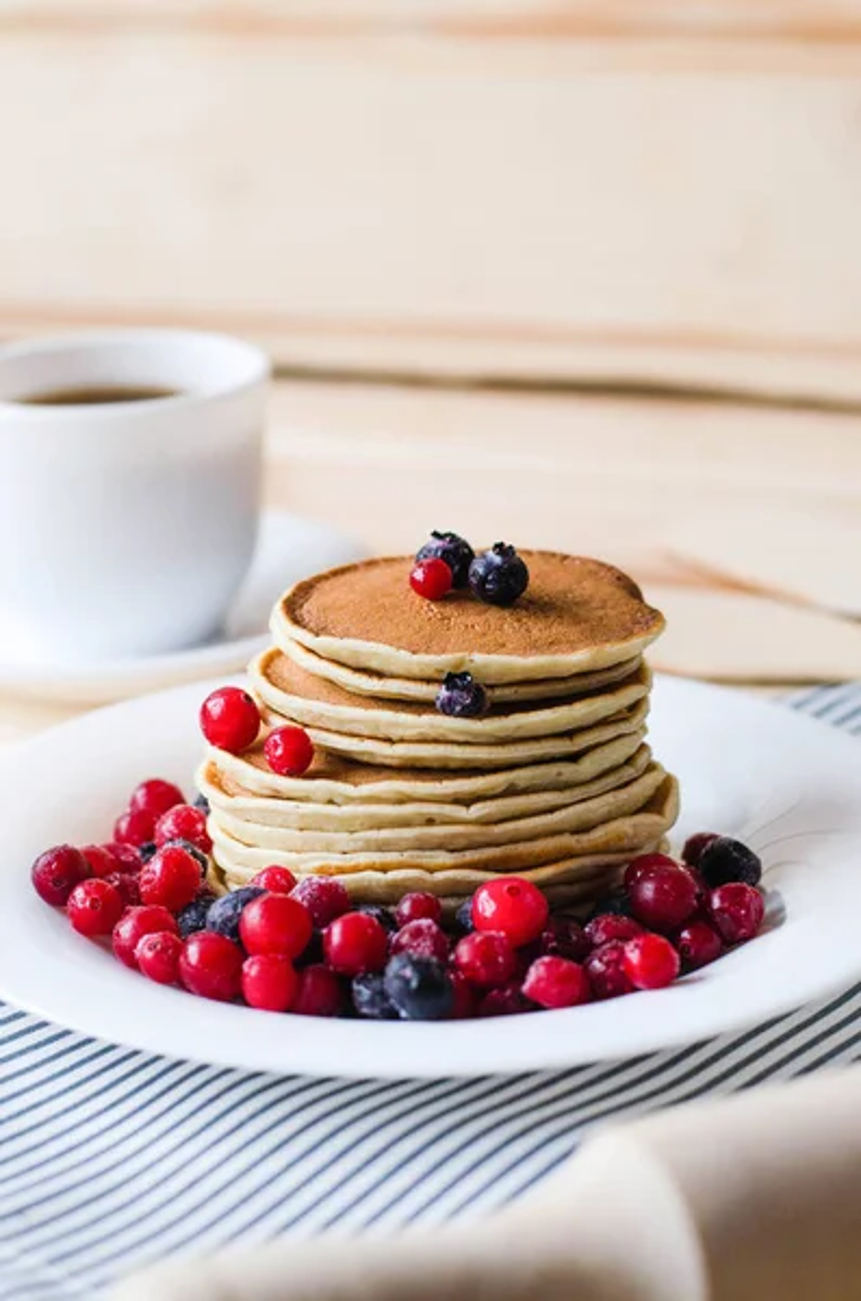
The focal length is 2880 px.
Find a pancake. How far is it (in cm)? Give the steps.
Location: (486, 857)
Edges: (222, 861), (673, 822)
Span in pixels = √((673 − 222)² + (861 − 822)²) = 453 px
Physical span ≈ 10.4 cm
Depth = focal length × physical span / span in pixels = 2880 × 10.4 / 453 = 66.1 cm
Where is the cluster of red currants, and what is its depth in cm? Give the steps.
Location: (391, 944)
Edges: (40, 892), (749, 937)
Span in pixels = √((749 − 40)² + (937 − 892)²) = 710 px
Physical span ≈ 15.5 cm
Depth = focal length × physical span / span in pixels = 2880 × 15.5 / 710 = 62.9 cm
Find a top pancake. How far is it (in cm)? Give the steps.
Location: (469, 625)
Edges: (274, 621), (660, 621)
Span in pixels = 660 − 274 = 386 px
Physical span ≈ 9.0 cm
Depth = focal length × physical span / span in pixels = 2880 × 9.0 / 386 = 67.2 cm
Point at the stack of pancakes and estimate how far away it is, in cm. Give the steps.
Location: (439, 764)
Edges: (200, 773), (647, 707)
Span in pixels = √((647 − 200)² + (773 − 707)²) = 452 px
Physical span ≈ 10.3 cm
Depth = focal length × physical span / span in pixels = 2880 × 10.3 / 452 = 65.6 cm
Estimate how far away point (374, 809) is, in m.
0.648
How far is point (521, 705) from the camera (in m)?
0.656
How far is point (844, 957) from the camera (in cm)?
60.4
